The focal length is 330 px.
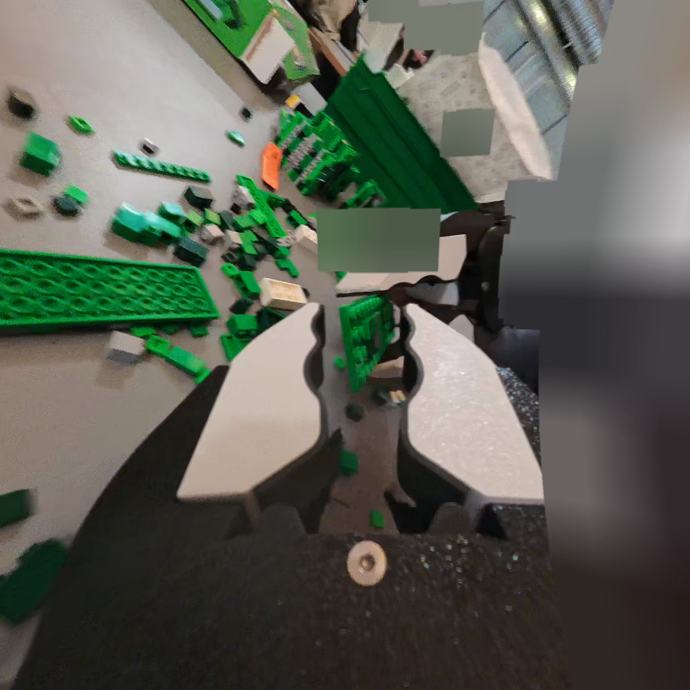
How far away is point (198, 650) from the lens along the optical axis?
4.4 centimetres

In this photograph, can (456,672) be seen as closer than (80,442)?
Yes

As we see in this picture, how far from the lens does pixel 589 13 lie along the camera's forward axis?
11.733 feet

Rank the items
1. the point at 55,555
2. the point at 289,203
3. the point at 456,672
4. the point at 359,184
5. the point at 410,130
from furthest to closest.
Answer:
the point at 359,184, the point at 410,130, the point at 289,203, the point at 55,555, the point at 456,672

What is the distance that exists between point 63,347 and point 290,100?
454 millimetres

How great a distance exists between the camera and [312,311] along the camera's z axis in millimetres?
119

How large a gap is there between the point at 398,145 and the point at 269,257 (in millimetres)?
363

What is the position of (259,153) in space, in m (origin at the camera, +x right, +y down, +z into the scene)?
(-0.086, -0.195, 0.335)

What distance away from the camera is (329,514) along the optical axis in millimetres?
174

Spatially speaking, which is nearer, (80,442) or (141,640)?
(141,640)

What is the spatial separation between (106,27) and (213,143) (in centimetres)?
10.4

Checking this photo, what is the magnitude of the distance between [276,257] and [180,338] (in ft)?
0.380

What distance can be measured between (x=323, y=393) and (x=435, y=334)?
125 millimetres

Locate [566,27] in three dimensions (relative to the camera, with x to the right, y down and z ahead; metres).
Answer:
(2.871, -4.113, 3.983)

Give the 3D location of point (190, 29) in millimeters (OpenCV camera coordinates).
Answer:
(-172, -356, 370)

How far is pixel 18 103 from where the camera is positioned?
15.8cm

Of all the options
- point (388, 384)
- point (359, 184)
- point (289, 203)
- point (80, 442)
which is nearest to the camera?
point (80, 442)

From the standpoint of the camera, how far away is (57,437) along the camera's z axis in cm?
11.5

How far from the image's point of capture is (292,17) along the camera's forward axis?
1.538 ft

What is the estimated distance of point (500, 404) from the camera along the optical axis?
0.081 m

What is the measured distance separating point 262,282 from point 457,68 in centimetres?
38.9

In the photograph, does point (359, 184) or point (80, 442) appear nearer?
point (80, 442)

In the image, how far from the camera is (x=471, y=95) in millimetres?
400
